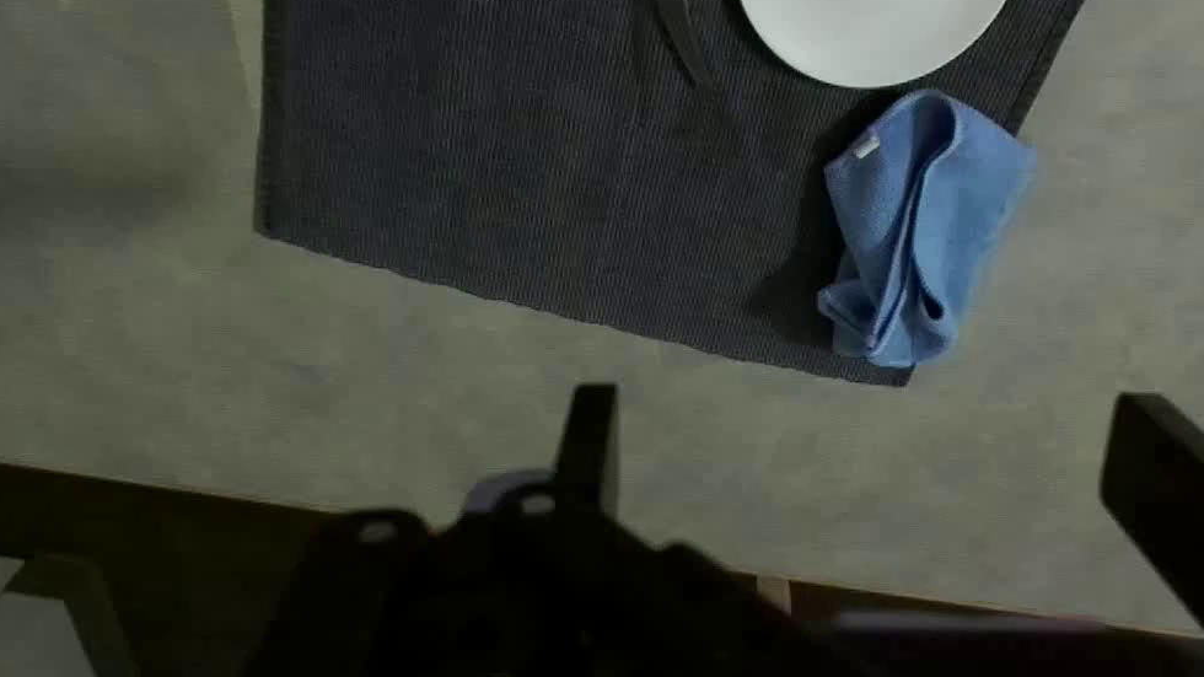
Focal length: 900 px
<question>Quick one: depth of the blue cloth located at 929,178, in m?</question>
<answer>The z-distance from the camera to the blue cloth located at 929,178 is 0.48 m.</answer>
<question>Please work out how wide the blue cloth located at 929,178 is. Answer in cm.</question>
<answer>Width-wise, the blue cloth located at 929,178 comes in at 10 cm.</answer>
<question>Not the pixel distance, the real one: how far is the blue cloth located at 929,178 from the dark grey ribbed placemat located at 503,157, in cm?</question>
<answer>The actual distance between the blue cloth located at 929,178 and the dark grey ribbed placemat located at 503,157 is close to 25 cm.</answer>
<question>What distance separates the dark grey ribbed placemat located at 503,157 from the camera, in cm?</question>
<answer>In this image, the depth of the dark grey ribbed placemat located at 503,157 is roughly 53 cm.</answer>
